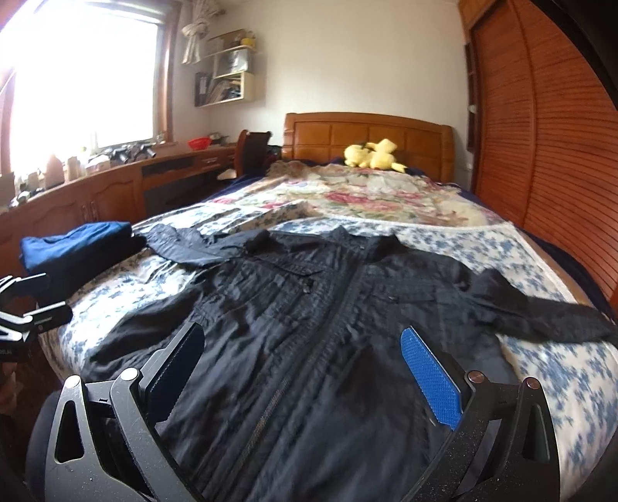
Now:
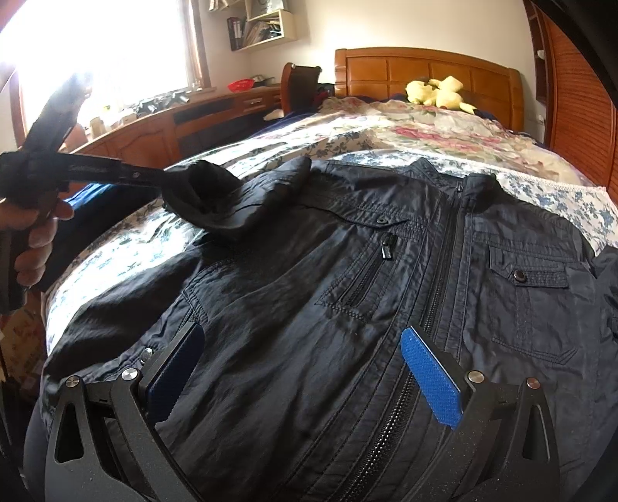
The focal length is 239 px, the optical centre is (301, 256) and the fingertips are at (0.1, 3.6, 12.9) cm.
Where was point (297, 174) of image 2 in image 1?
[251, 242]
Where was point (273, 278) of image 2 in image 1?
[243, 302]
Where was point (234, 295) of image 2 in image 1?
[226, 310]
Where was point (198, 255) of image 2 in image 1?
[200, 289]
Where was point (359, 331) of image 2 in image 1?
[290, 323]
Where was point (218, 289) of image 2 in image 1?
[217, 306]
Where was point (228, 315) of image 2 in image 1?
[225, 318]
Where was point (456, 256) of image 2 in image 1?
[350, 289]
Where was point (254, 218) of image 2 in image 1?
[229, 269]
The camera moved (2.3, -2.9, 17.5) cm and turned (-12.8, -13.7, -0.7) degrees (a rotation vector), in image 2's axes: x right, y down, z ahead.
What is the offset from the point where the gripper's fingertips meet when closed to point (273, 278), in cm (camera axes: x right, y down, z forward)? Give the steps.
Match in image 1: (243, 302)
Lens distortion: too large to triangulate
Estimated depth ≈ 19.7 cm
Right of the camera = (x − centre x) × depth ÷ focal length = (273 − 301) × 19.7 ÷ 239 = -2.3 cm
Down from the camera = (y − centre y) × depth ÷ focal length = (278 − 256) × 19.7 ÷ 239 = 1.8 cm
Offset = (right, down, depth) − fingertips = (-2.3, 1.8, 19.7) − (0.1, 3.6, 12.9) = (-2.4, -1.8, 6.8) cm
Between the fingers? no
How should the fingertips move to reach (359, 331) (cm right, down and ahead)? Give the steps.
Match in image 1: (290, 323)
Lens distortion: small
Corrected for the turn = (290, 323) rotated by (12.8, 13.7, 0.7) degrees = (347, 269)
Parallax in y = 269 − 331 = -62 px
Pixels from centre = 269 − 256 = 13 px
Depth = (focal length × move down − pixels from centre × move ahead) ÷ parallax = (239 × (-2.9) − 13 × 17.5) ÷ (-62) = (-693.1 − 227.5) ÷ (-62) = -920.6 ÷ (-62) = 14.8 cm
Right of the camera ≈ 3.8 cm
Down from the camera ≈ 5.0 cm
Offset = (right, down, depth) − fingertips = (3.8, 5.0, 14.8) − (0.1, 3.6, 12.9) = (3.7, 1.4, 1.9) cm
Between the fingers? no
